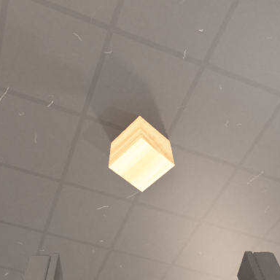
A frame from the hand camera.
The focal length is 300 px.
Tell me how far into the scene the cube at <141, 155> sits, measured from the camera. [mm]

174

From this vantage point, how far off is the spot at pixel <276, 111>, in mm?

193

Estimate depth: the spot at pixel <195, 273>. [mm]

274

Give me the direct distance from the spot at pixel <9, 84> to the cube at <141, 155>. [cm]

8.9

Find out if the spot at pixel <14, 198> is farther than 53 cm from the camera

no

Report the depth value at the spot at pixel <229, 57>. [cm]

17.4

